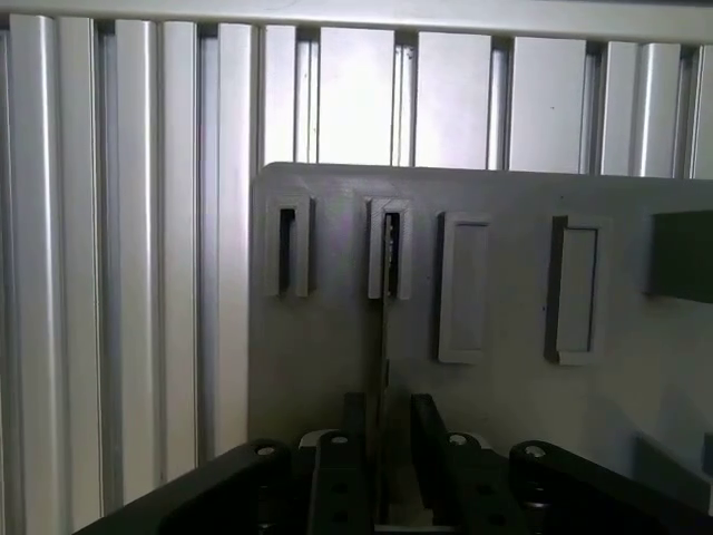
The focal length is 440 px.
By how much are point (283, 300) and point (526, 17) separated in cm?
15.2

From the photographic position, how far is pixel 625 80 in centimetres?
18.2

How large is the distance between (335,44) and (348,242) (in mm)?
80

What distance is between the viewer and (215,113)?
178 mm

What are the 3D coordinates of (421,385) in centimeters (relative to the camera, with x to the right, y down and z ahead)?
(2.7, 4.6, 17.8)

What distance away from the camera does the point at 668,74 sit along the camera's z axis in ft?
0.60

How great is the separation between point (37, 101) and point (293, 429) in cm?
16.6

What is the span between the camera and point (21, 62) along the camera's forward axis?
0.17 meters

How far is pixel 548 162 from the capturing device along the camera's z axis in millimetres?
181

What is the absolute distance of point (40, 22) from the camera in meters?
0.17

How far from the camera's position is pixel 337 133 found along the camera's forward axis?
178mm

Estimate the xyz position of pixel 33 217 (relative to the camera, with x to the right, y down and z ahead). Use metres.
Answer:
(-0.129, -0.022, 0.174)

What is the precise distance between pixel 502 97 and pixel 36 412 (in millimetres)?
234

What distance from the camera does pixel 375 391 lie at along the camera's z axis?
178mm

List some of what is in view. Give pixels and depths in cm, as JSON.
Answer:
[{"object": "grey plastic tray", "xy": [334, 334], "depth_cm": 17.6}]
